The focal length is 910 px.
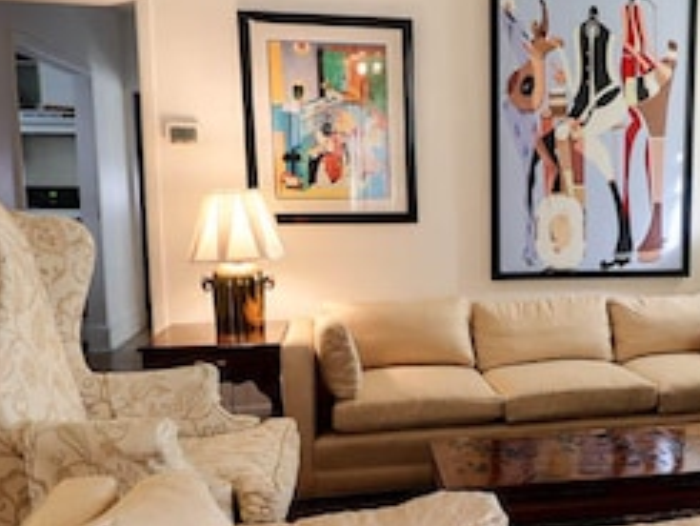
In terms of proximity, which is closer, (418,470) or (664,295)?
(418,470)

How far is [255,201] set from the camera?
4.05 metres

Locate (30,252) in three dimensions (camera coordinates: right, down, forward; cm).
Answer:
(-88, -1, 292)

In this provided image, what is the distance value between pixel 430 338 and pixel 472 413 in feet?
1.71

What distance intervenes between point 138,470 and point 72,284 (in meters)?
1.12

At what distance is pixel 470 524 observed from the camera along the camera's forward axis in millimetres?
1149

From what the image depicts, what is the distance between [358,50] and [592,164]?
1.21 m

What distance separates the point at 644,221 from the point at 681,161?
1.17 feet

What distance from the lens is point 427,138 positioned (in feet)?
14.4

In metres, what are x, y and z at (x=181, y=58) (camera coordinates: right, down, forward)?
(-0.69, -0.87, 4.37)

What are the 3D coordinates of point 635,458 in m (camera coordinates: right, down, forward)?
(0.88, 0.60, 2.68)

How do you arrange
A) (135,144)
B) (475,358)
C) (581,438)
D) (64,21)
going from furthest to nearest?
1. (135,144)
2. (64,21)
3. (475,358)
4. (581,438)

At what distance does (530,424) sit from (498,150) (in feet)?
4.77

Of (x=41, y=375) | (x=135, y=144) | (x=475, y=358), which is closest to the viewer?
(x=41, y=375)

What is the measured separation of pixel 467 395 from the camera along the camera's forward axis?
3510 mm

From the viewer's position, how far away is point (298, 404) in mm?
3505

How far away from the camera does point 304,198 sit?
4.39 m

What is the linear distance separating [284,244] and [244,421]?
1.54 metres

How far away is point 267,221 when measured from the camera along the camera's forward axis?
406 cm

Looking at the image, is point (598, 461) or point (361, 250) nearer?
point (598, 461)

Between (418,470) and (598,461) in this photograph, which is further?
(418,470)

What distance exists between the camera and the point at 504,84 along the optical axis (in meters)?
4.35

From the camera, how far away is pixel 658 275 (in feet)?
14.6
